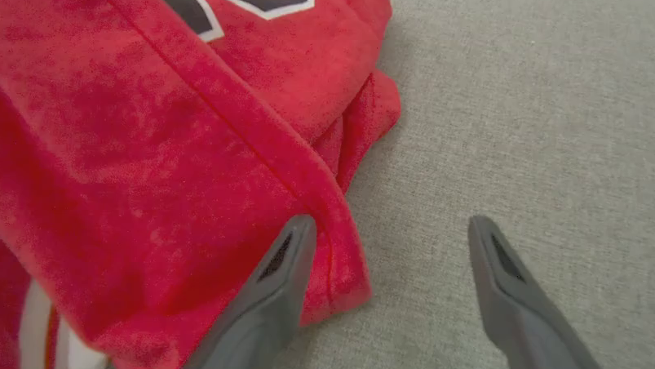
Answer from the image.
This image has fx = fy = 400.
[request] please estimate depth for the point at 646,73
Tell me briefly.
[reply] Looks like 200 millimetres.
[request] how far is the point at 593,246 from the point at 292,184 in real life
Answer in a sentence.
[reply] They're about 124 millimetres apart.
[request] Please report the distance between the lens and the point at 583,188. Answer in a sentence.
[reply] I'd estimate 162 millimetres.
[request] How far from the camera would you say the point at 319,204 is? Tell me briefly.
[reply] Looks like 124 millimetres.
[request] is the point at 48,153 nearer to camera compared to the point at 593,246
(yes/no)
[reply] Yes
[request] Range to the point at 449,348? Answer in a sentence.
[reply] It's about 136 millimetres away.
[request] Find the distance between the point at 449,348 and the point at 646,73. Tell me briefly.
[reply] Close to 193 millimetres.
